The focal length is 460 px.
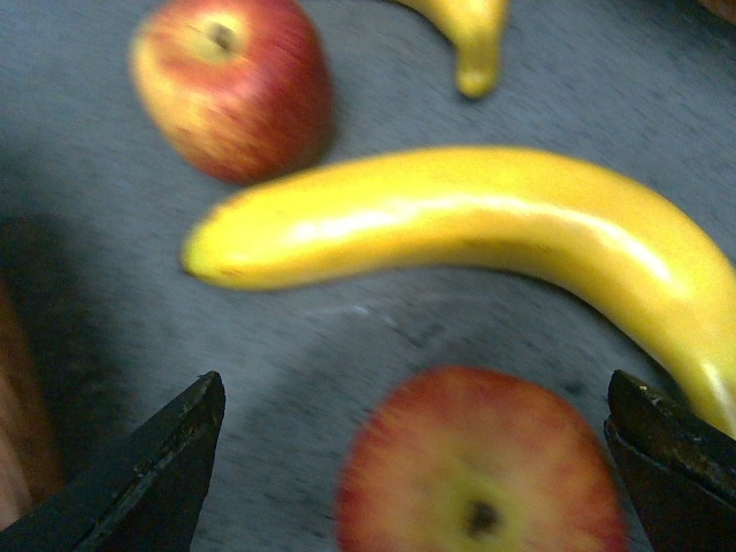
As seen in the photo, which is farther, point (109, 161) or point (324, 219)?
point (109, 161)

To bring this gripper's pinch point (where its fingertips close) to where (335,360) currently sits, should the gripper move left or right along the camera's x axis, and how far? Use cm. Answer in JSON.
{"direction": "left", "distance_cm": 2.1}

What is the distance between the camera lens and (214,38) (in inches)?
6.08

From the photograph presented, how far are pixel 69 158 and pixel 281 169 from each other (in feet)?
0.415

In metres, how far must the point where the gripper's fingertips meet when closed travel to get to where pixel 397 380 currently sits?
0.067

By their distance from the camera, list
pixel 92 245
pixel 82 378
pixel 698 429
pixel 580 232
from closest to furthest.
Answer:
pixel 698 429, pixel 580 232, pixel 82 378, pixel 92 245

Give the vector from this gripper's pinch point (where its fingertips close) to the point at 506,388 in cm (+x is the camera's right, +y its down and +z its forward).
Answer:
(2.2, 0.2, 0.0)

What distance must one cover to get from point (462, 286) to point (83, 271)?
0.543 ft

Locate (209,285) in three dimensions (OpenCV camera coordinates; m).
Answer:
(-0.066, 0.001, 0.192)

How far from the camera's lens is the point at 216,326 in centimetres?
18.5

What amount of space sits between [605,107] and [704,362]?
11.8 cm

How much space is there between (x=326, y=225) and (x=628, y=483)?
109 mm

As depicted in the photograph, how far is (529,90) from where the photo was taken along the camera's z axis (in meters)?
0.202

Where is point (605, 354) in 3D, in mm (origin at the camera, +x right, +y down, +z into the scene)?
(83, 25, 160)

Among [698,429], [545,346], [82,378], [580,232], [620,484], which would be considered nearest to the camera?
[698,429]

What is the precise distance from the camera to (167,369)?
18.2 cm

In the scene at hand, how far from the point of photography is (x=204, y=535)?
15.9 cm

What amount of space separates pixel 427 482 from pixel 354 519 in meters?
0.018

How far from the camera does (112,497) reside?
65 mm

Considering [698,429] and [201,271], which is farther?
[201,271]

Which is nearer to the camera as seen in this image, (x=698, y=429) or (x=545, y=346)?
(x=698, y=429)

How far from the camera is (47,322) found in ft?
0.645

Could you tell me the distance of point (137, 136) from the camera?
22.5cm

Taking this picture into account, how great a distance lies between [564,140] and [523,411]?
0.137m

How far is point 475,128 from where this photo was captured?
20.0cm

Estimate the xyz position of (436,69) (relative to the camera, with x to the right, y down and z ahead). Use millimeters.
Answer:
(32, -100, 213)

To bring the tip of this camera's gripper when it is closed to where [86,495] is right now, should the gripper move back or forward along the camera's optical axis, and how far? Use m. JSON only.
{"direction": "back", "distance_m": 0.036}
